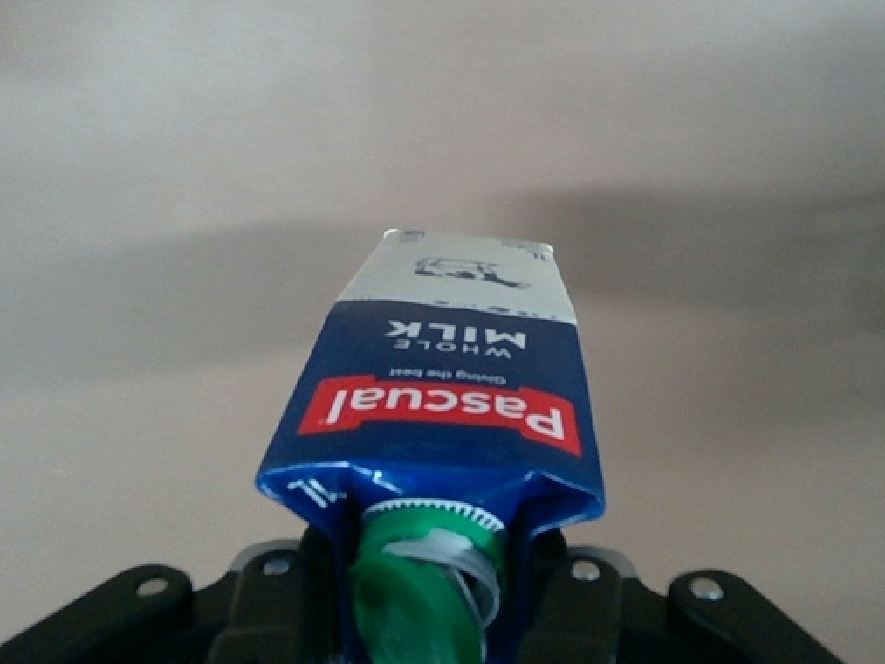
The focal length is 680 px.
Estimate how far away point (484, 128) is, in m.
0.45
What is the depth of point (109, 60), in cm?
42.8
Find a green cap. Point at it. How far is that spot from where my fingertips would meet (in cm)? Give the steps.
Where the fingertips would meet: at (439, 537), depth ≈ 16.4 cm
Green cap: at (419, 619), depth ≈ 11.4 cm
Forward = object depth - fingertip depth = 11.4 - 16.4 = -5.0 cm
Right of the fingertips ≈ 0.0 cm
Down from the fingertips ≈ -0.5 cm
Straight-line distance = sqrt(forward^2 + right^2 + down^2) = sqrt((-5.0)^2 + 0.0^2 + (-0.5)^2) = 5.0 cm
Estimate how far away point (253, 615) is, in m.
0.10
